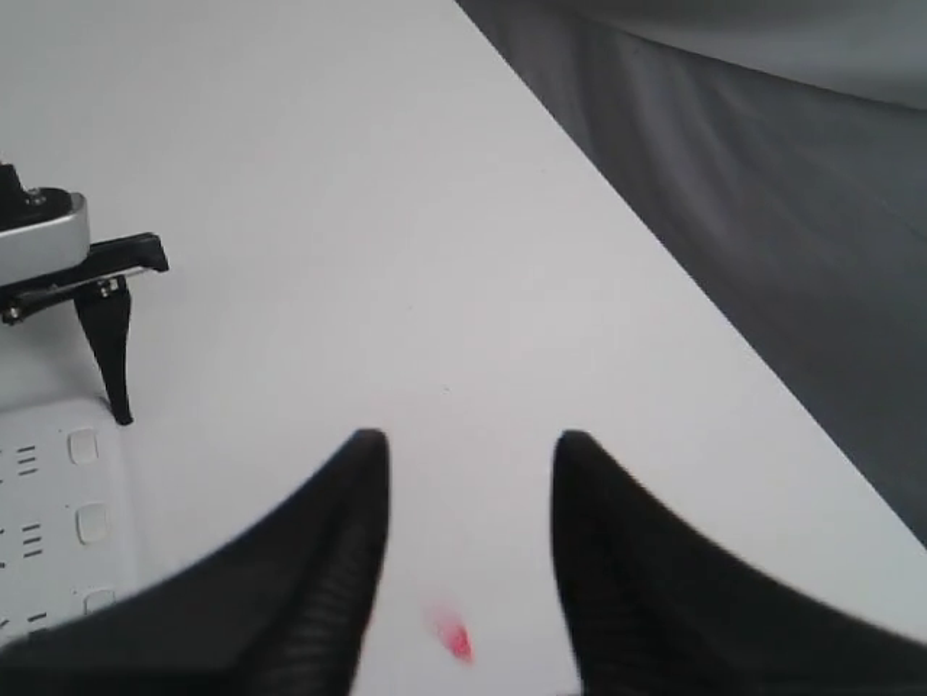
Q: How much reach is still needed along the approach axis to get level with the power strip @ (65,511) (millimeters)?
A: About 188 mm.
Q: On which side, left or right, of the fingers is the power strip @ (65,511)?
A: Left.
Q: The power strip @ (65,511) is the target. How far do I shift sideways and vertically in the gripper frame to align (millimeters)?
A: Left by 186 mm / down by 130 mm.
